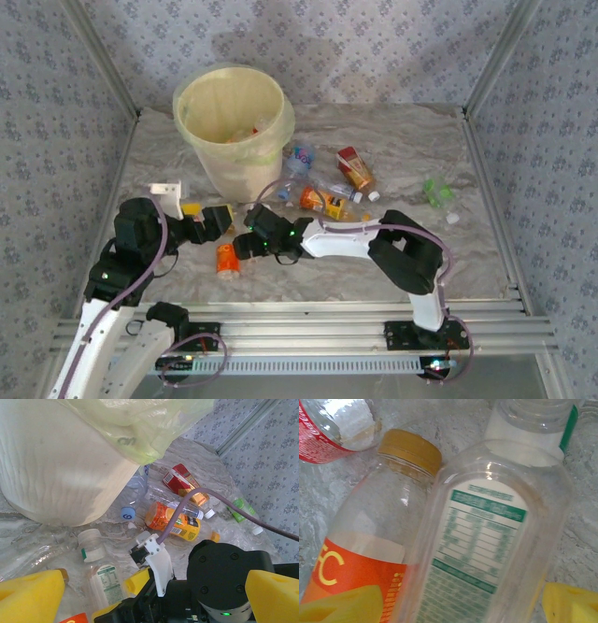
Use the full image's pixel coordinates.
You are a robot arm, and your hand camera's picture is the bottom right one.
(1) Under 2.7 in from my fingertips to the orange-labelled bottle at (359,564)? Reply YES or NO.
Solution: YES
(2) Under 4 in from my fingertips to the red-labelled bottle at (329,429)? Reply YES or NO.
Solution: NO
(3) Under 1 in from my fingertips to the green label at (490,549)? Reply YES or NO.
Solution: NO
